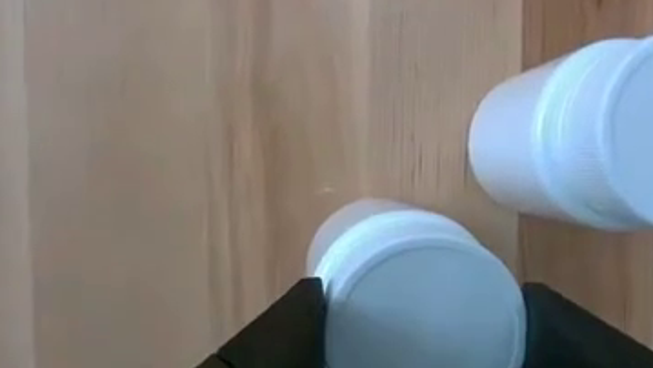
Q: Tell me how far into the scene the white pill bottle seen at (x=419, y=327) sits, measured from the camera. Report lengths in cm.
A: 9.6
Q: Depth estimate for point (x=50, y=66), please. Report lengths in cm.
A: 16.2
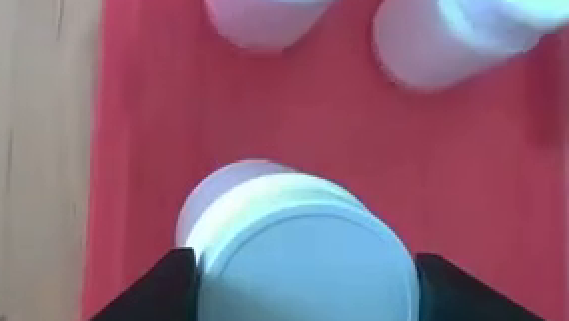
Q: Tell me how far into the scene point (x=361, y=19) sits, measured from the camera. Report lengths in cm.
A: 24.3
Q: Depth estimate for the white pill bottle seen at (x=301, y=313), please. Report lengths in cm.
A: 9.8
